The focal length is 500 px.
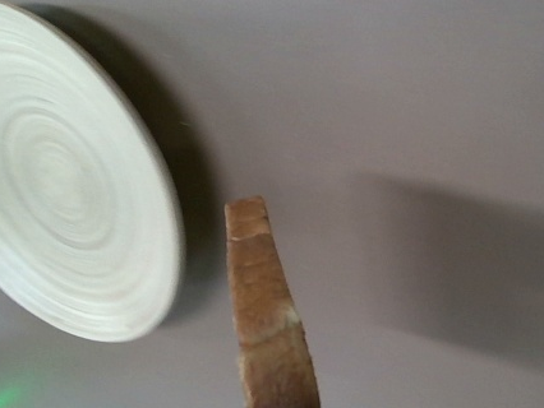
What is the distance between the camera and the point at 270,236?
0.548 feet

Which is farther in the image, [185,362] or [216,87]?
[185,362]

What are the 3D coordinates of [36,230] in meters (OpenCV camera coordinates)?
(-0.223, 0.026, 0.493)

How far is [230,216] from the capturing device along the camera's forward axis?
0.193m

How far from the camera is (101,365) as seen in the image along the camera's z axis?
575 millimetres

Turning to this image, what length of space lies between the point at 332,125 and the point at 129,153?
15.0 cm

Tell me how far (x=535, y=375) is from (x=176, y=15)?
347 millimetres

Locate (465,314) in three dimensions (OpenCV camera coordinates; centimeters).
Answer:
(13.3, 7.6, 32.4)

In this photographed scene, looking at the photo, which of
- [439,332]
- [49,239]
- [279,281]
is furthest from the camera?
[49,239]

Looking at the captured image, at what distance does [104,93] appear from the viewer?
0.350 meters

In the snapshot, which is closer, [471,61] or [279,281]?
[279,281]

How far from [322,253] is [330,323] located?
6.3 cm

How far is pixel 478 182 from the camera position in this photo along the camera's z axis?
0.946 ft

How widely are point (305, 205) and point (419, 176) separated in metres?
0.087

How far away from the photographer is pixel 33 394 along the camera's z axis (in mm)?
690

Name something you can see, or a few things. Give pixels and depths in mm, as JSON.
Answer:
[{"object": "bread", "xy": [271, 335], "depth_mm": 121}]

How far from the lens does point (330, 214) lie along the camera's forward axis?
1.144 ft

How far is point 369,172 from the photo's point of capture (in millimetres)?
322
